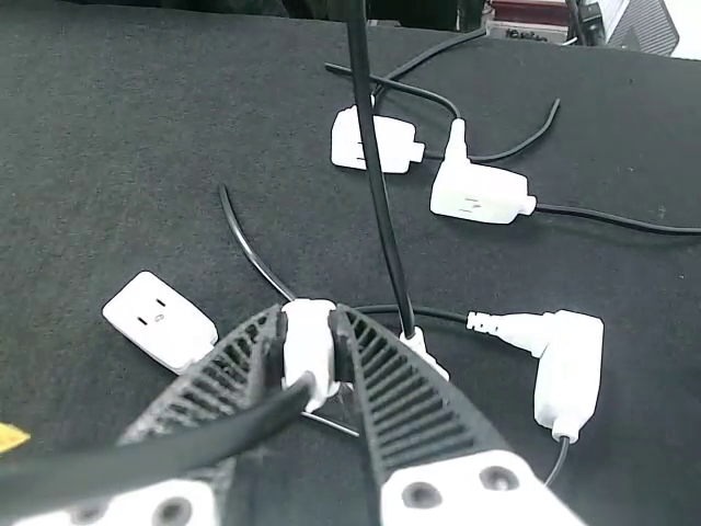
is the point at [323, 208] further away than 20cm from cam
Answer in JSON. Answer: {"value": true}
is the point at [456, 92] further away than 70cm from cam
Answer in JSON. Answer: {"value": false}
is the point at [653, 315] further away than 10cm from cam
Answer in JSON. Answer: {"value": true}
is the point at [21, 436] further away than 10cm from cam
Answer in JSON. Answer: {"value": true}
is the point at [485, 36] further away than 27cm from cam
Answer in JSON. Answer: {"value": true}
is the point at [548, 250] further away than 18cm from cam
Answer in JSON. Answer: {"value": true}
